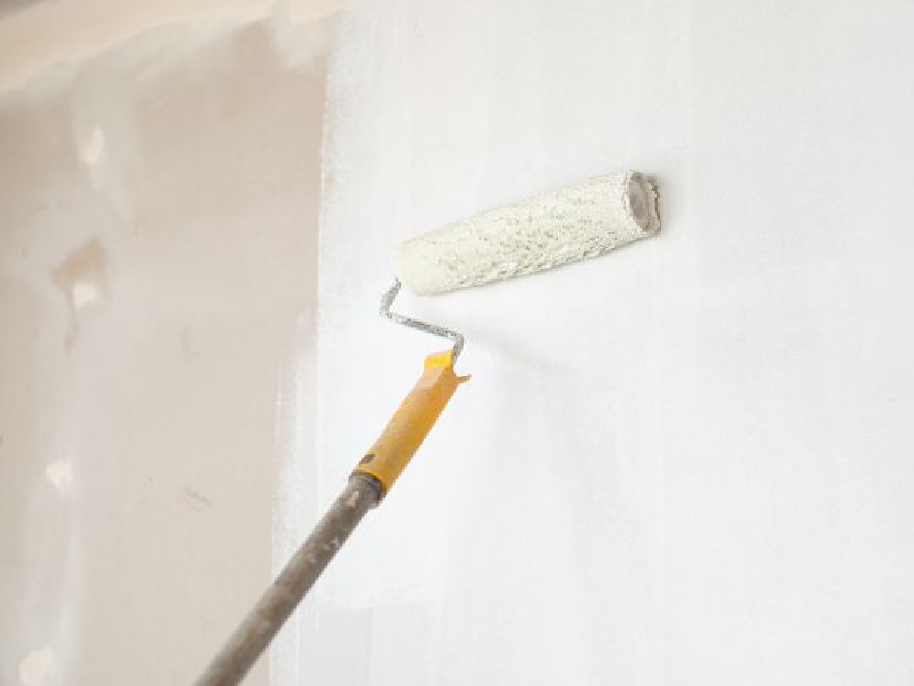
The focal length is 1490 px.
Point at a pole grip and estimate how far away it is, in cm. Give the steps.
Position in the image: (411, 420)
Edges: (374, 478), (453, 352)
Apparent span = sqrt((453 - 374)**2 + (478 - 352)**2) = 149 px
Physical span ~ 12.4 cm
Depth = focal length * physical span / apparent span = 1490 * 12.4 / 149 = 124.0 cm
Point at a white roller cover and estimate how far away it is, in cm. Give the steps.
Position in the image: (531, 234)
Edges: (398, 272), (652, 198)
Apparent span = sqrt((652 - 398)**2 + (272 - 198)**2) = 265 px
Physical span ~ 23.3 cm
Depth = focal length * physical span / apparent span = 1490 * 23.3 / 265 = 131.0 cm
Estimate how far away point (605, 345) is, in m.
1.315
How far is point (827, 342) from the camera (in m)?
1.241
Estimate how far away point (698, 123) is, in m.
1.329
